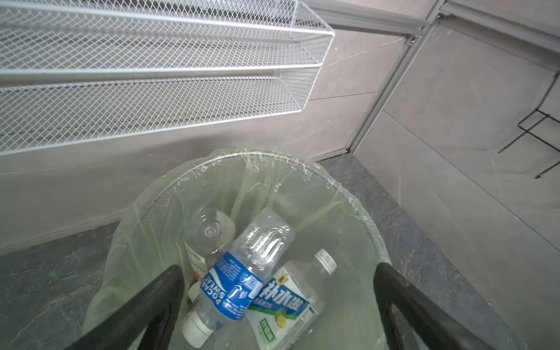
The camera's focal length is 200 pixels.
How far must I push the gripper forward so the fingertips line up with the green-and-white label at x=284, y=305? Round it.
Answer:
7 centimeters
